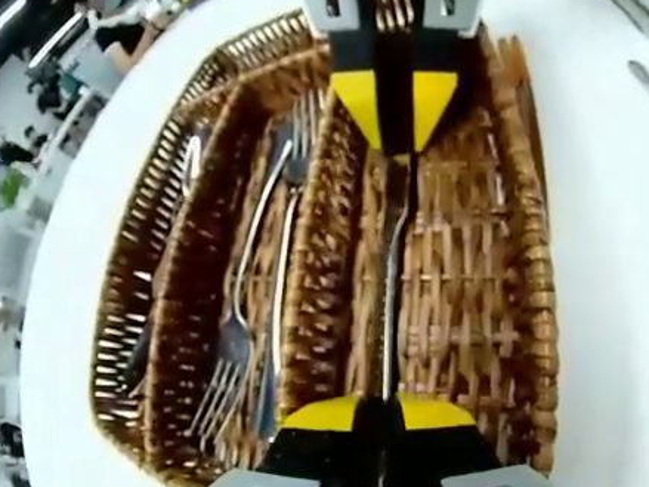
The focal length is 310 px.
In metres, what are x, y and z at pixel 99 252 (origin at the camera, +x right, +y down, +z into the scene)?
(-0.274, 0.005, 0.307)

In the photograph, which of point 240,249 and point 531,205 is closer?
point 531,205

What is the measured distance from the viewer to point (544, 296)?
0.074 meters

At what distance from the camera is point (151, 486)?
0.157 meters

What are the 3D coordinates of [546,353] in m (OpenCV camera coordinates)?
(0.062, 0.031, 0.068)

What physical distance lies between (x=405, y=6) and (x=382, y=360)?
10.43 inches

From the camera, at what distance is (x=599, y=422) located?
0.075 m

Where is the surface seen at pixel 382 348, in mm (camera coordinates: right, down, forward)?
(24, 45, 127)

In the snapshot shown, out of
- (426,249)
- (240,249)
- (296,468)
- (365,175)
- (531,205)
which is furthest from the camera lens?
(240,249)

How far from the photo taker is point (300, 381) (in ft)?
0.359

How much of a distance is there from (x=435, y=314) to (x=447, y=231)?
0.038 meters

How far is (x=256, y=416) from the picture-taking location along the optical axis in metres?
0.142

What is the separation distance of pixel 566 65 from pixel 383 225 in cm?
18.6

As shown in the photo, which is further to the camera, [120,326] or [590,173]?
[120,326]

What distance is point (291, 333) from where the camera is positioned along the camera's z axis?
109mm

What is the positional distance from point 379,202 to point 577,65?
0.187m

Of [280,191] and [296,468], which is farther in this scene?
[280,191]

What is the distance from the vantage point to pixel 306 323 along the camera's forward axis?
0.117 metres

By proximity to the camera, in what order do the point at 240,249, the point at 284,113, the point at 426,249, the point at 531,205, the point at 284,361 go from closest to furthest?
the point at 531,205
the point at 284,361
the point at 426,249
the point at 240,249
the point at 284,113

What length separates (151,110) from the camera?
1.330 feet

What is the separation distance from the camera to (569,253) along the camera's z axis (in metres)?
0.110

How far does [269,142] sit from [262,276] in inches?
3.90

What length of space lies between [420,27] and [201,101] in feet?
0.602
